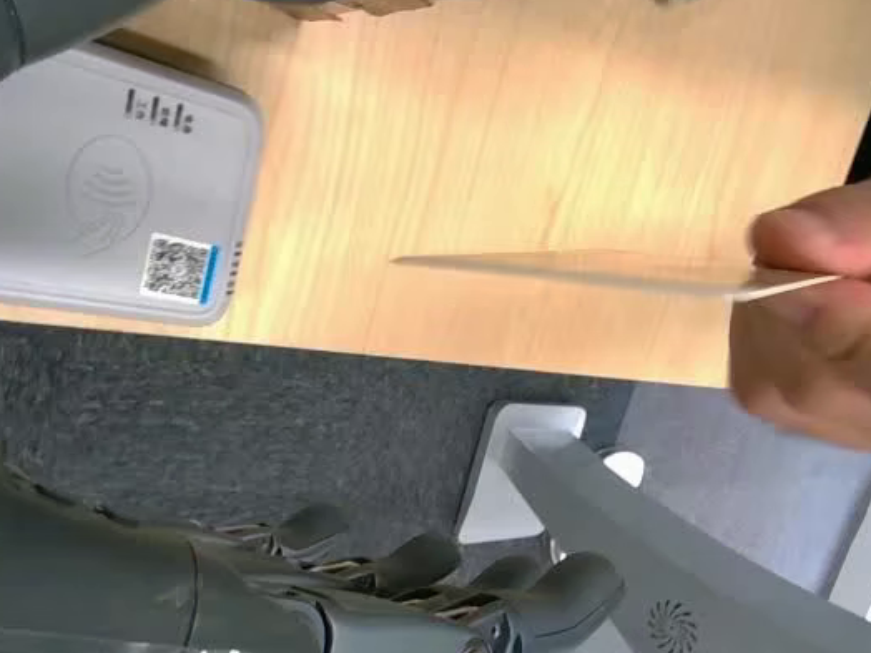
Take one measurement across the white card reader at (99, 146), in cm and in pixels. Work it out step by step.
Actual span ≈ 8.4 cm
Opposite edges: (78, 310), (113, 48)
Span in pixels = sqrt((113 - 78)^2 + (310 - 48)^2) = 264 px
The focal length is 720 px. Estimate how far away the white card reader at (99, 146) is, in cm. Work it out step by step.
Depth = focal length * actual span / span in pixels = 720 * 8.4 / 264 = 22.9 cm
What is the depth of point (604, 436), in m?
1.643
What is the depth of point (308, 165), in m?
0.299
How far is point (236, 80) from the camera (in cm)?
27.1
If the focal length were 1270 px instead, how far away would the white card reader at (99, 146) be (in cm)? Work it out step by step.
Depth = focal length * actual span / span in pixels = 1270 * 8.4 / 264 = 40.4 cm
